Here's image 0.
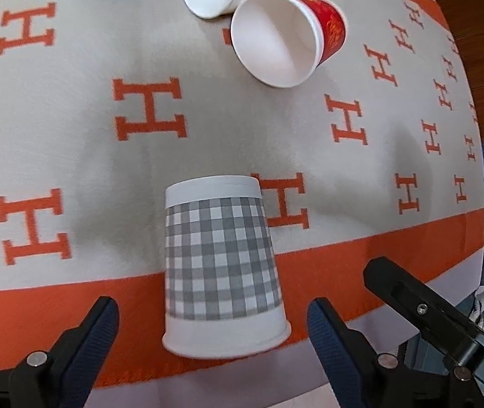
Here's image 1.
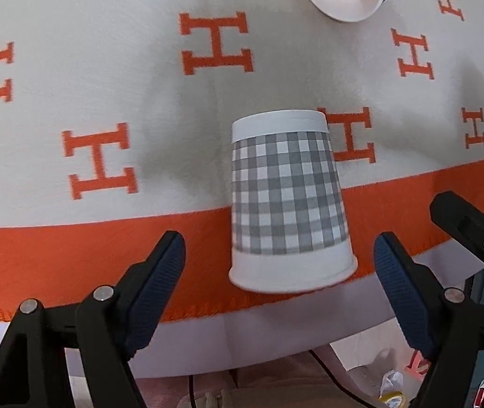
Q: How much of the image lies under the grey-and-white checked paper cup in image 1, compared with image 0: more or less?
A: More
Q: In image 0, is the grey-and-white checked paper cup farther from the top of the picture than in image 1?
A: Yes
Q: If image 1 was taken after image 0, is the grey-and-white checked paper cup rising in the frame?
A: Yes
